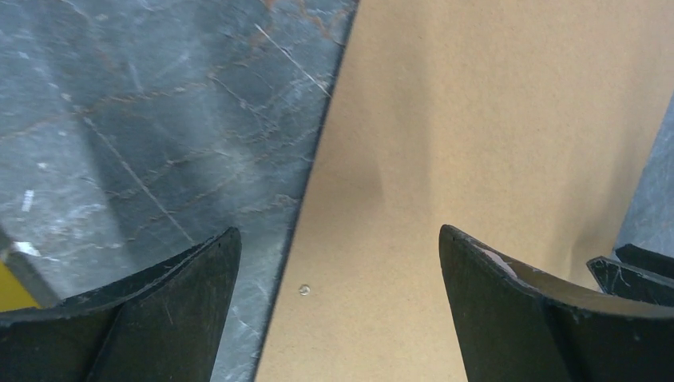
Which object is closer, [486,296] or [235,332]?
[486,296]

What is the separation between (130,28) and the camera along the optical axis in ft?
0.39

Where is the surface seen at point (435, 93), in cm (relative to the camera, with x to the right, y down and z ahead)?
(5.2, -5.2, 18.1)

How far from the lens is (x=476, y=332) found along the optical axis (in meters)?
0.11

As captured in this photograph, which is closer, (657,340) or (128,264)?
(657,340)

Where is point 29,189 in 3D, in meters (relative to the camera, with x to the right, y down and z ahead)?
(-0.104, 0.000, 0.118)

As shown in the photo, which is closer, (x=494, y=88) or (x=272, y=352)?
(x=272, y=352)

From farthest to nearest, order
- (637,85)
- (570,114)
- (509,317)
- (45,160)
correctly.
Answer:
(637,85) → (570,114) → (45,160) → (509,317)

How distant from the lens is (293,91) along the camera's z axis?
0.489 feet

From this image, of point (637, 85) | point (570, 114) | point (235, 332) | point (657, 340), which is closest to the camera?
point (657, 340)

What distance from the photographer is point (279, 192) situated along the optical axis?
157 millimetres

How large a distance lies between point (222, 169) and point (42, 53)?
6.7 cm

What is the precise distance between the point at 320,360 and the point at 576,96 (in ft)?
0.79

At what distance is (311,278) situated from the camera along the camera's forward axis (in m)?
0.17

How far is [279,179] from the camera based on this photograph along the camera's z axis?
0.15 metres

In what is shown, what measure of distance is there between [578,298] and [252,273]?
127 mm

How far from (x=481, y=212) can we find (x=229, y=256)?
158 mm

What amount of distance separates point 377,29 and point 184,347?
0.15m

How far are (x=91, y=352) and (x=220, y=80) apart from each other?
10.3 centimetres

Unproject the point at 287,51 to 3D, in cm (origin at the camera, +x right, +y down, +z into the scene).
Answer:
(-2.0, -5.8, 14.4)

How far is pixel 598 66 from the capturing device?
237 millimetres

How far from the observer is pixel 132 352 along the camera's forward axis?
0.07 m

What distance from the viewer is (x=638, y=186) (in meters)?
0.30
